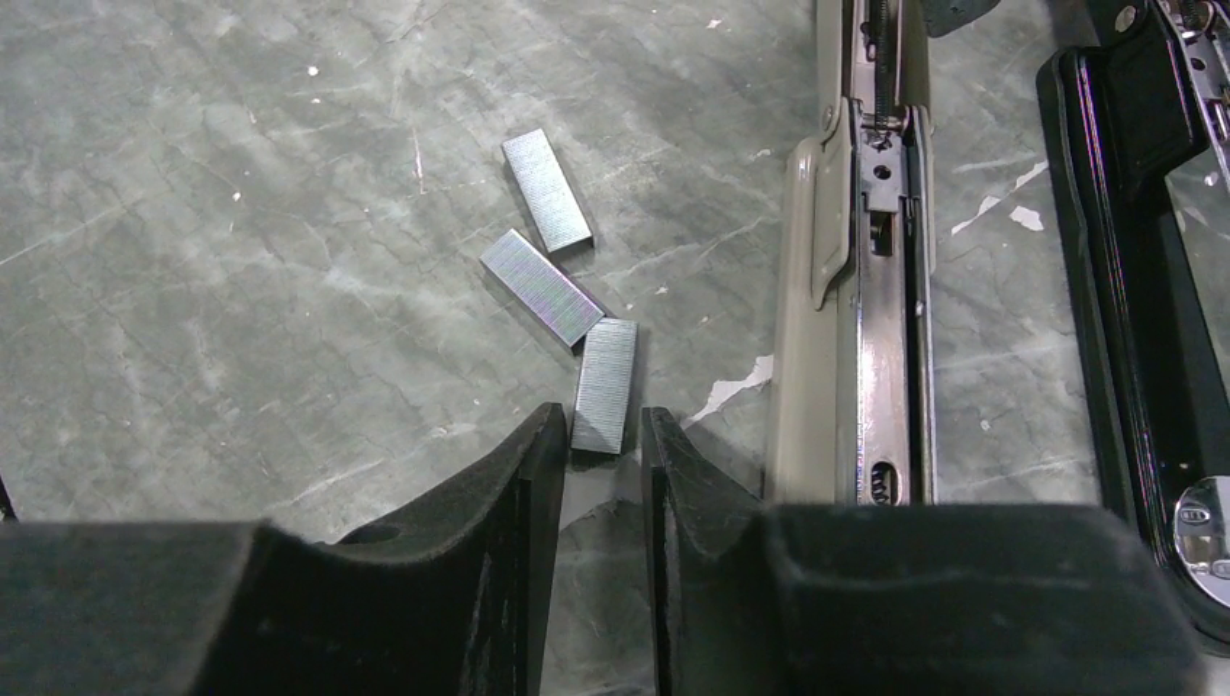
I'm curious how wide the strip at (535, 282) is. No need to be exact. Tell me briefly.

The strip at (535, 282) has a width of 12 mm.

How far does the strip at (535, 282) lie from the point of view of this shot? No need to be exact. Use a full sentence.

The strip at (535, 282) has a depth from the camera of 158 mm.

